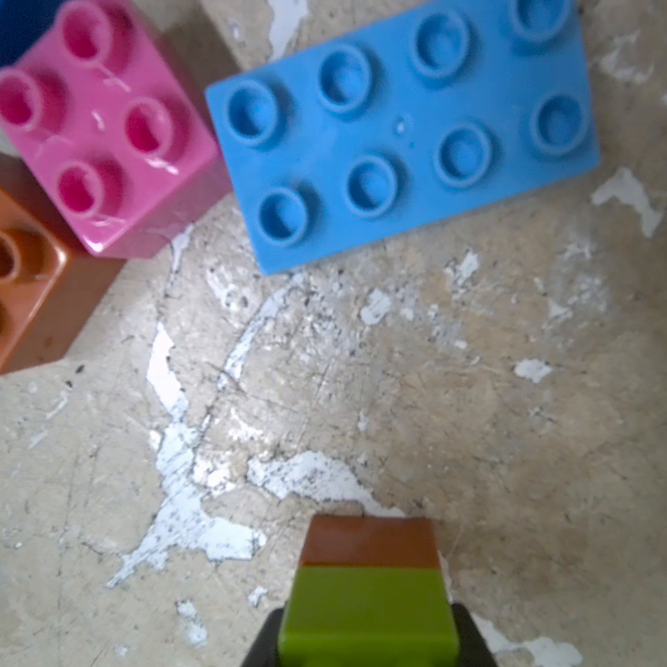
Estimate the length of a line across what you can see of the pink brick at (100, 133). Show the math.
Real size ≈ 3.3 cm
Edges: (36, 179), (185, 75)
Apparent size = sqrt((185 - 36)^2 + (179 - 75)^2) = 182 px
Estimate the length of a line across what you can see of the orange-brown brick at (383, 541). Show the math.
Real size ≈ 3.1 cm
Edges: (305, 540), (436, 543)
Apparent size = sqrt((436 - 305)^2 + (543 - 540)^2) = 131 px
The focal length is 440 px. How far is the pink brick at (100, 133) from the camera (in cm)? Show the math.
Distance = focal length * real size / apparent size = 440 * 3.3 / 182 = 8.0 cm
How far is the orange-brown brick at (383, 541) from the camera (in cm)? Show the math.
Distance = focal length * real size / apparent size = 440 * 3.1 / 131 = 10.4 cm
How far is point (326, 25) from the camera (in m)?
0.091
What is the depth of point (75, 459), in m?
0.114
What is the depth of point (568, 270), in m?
0.098
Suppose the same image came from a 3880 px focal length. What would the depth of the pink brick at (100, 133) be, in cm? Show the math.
Distance = focal length * real size / apparent size = 3880 * 3.3 / 182 = 70.4 cm
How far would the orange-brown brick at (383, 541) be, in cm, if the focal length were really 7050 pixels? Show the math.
Distance = focal length * real size / apparent size = 7050 * 3.1 / 131 = 166.8 cm
